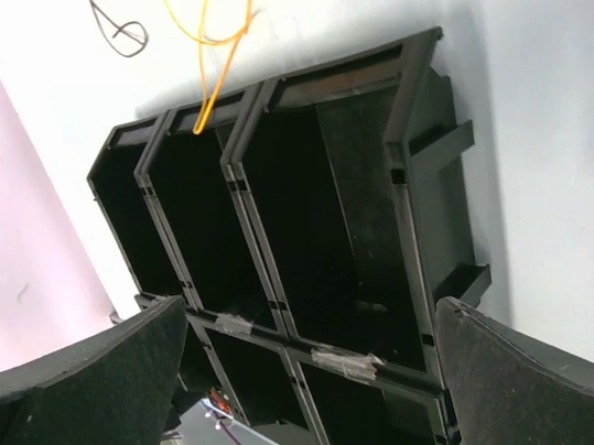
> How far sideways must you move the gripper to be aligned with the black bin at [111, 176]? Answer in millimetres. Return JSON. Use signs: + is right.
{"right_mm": -206}
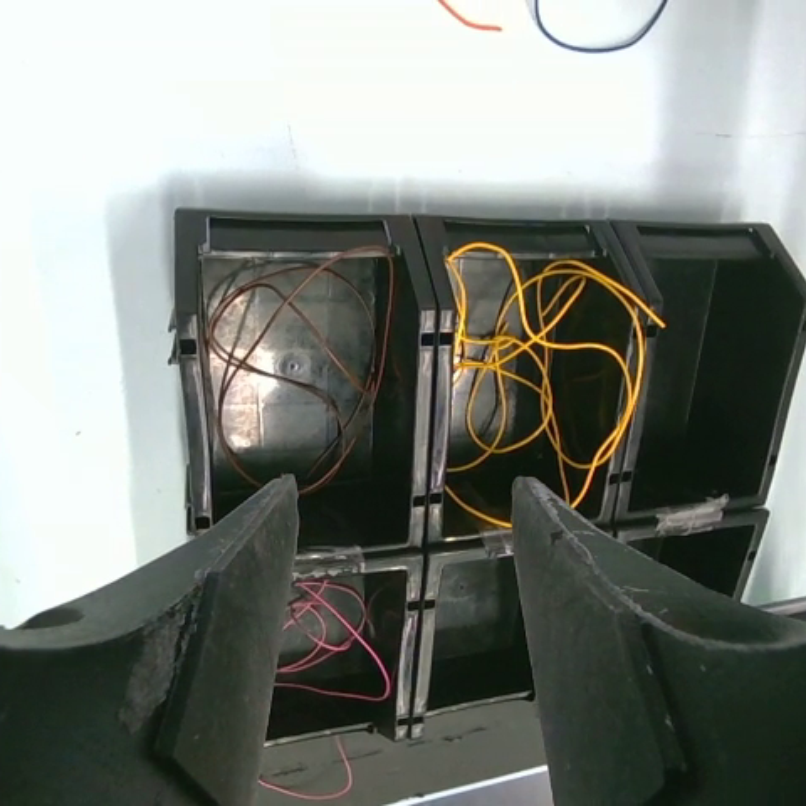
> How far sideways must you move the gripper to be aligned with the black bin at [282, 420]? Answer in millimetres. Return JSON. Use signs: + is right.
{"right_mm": -75}
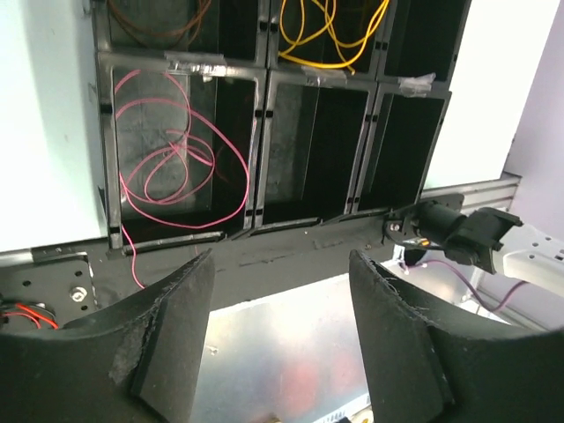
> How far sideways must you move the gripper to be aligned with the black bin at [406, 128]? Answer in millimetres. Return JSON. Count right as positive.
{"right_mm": 159}
